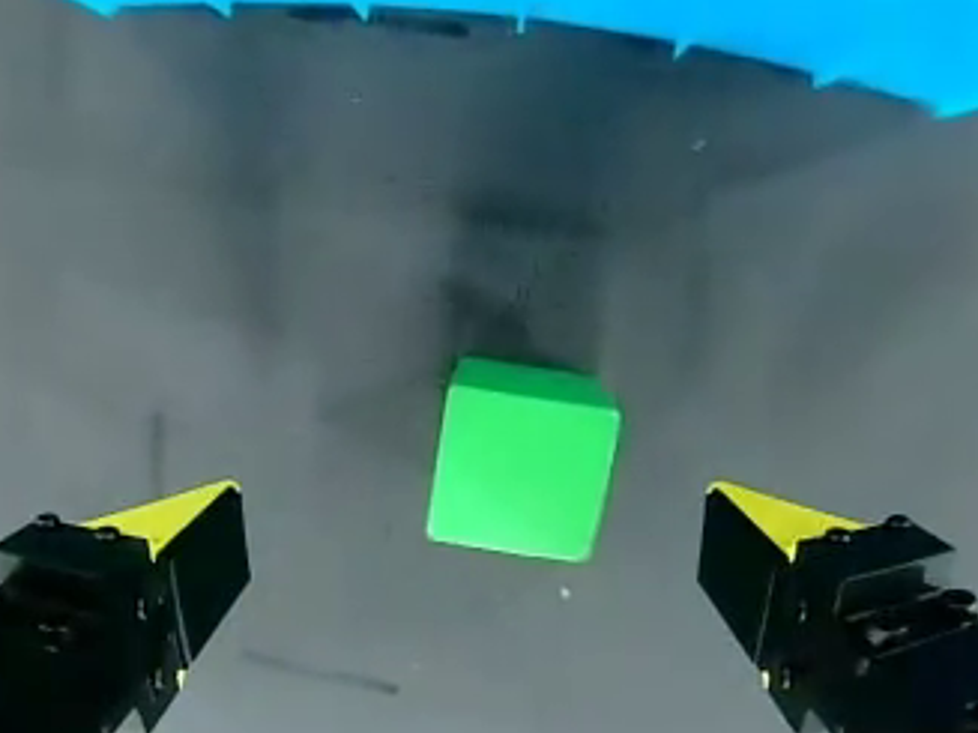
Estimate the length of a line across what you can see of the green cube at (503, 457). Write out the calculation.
Physical size ≈ 3.0 cm
Opposite edges: (436, 446), (610, 475)
Apparent size = sqrt((610 - 436)^2 + (475 - 446)^2) = 176 px
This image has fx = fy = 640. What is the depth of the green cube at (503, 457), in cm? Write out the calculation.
Distance = focal length * physical size / apparent size = 640 * 3.0 / 176 = 10.9 cm
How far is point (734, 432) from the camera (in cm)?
12.9
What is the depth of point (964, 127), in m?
0.125
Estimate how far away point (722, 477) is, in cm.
13.0
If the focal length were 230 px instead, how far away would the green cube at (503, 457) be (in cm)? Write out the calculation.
Distance = focal length * physical size / apparent size = 230 * 3.0 / 176 = 3.9 cm
